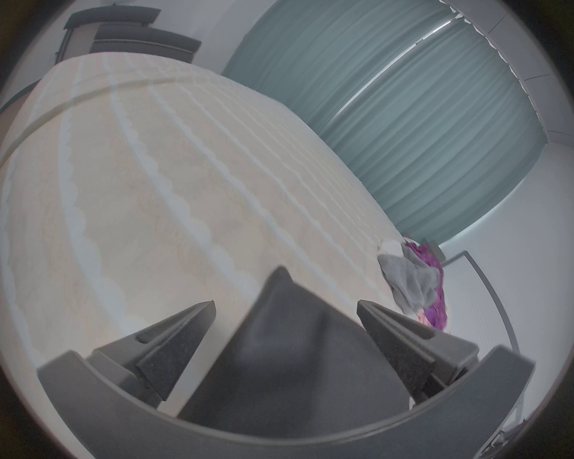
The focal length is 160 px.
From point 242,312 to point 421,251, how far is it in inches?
22.25

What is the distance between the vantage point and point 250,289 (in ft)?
0.372

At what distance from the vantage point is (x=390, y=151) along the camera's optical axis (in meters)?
1.112

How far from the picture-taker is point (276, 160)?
276 mm

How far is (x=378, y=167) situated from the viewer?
1.222 metres

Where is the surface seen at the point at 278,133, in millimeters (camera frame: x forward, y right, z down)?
(396, -22, -270)

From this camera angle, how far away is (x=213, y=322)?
0.275 feet

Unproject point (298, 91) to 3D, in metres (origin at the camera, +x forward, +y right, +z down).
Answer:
(1.197, 0.115, -1.343)

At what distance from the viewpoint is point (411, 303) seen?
0.264 m

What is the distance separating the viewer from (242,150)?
222 mm

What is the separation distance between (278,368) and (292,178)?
26.6 centimetres

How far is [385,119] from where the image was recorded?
1.010 metres

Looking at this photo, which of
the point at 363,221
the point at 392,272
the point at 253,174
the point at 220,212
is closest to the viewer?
the point at 220,212

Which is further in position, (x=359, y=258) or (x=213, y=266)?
(x=359, y=258)

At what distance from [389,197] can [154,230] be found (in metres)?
1.632

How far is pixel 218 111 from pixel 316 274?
0.348m

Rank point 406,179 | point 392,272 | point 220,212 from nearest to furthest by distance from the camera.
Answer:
point 220,212
point 392,272
point 406,179

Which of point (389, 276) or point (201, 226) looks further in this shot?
point (389, 276)

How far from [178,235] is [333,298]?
0.168m

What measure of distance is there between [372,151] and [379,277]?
1.325 metres

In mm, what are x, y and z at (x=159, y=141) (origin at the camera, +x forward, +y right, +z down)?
(127, -140, -97)

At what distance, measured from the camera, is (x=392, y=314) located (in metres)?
0.065

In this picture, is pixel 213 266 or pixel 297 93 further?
pixel 297 93
